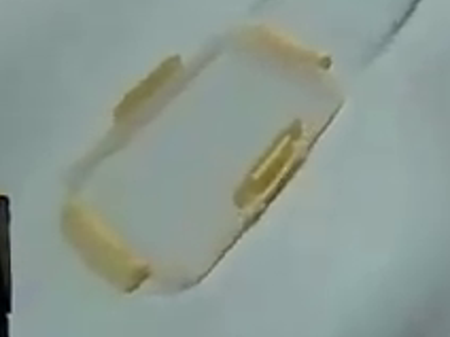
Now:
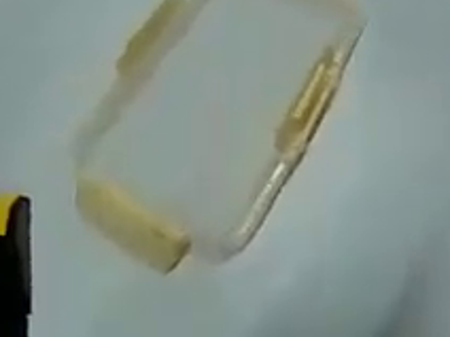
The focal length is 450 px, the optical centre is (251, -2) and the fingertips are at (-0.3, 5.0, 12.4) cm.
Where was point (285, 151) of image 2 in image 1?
[244, 207]
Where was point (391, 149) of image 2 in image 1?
[345, 217]
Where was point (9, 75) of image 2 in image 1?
[22, 105]
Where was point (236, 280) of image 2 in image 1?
[190, 309]
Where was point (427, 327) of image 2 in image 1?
out of view
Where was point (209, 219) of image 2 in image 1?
[173, 255]
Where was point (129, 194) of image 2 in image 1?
[103, 221]
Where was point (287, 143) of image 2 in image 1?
[246, 200]
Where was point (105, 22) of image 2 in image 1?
[111, 67]
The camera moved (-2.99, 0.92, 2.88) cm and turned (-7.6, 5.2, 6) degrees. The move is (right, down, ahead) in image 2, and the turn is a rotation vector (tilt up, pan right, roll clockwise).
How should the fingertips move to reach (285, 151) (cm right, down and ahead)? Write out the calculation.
Same point in image 1: (244, 207)
Lens distortion: large, but it mostly cancels out here
With the camera's turn undone = (244, 207) rotated by (7.6, -5.2, -6) degrees = (222, 141)
Disparity in x = 222 − 285 = -63 px
Pixels from centre = 222 − 251 = -29 px
Depth = (focal length × move right − pixels from centre × move ahead) / disparity = (450 × (-2.99) − (-29) × 2.88) / (-63) = (-1345.5 − (-83.52)) / (-63) = -1261.98 / (-63) = 20.0 cm
Right of the camera ≈ 1.6 cm
Down from the camera ≈ 7.1 cm
Offset = (right, down, depth) − fingertips = (1.6, 7.1, 20.0) − (-0.3, 5.0, 12.4) = (1.9, 2.1, 7.6) cm
If I closed now, would that point be between the fingertips? no
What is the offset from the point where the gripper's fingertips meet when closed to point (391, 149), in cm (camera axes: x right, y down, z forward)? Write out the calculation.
Same point in image 1: (345, 217)
Lens distortion: large, but it mostly cancels out here
With the camera's turn undone = (345, 217) rotated by (7.6, -5.2, -6) degrees = (317, 137)
Disparity in x = 317 − 391 = -74 px
Pixels from centre = 317 − 251 = 66 px
Depth = (focal length × move right − pixels from centre × move ahead) / disparity = (450 × (-2.99) − 66 × 2.88) / (-74) = (-1345.5 − 190.08) / (-74) = -1535.58 / (-74) = 20.8 cm
Right of the camera ≈ 7.0 cm
Down from the camera ≈ 7.6 cm
Offset = (right, down, depth) − fingertips = (7.0, 7.6, 20.8) − (-0.3, 5.0, 12.4) = (7.3, 2.6, 8.4) cm
If I closed now, would that point be between the fingertips? no
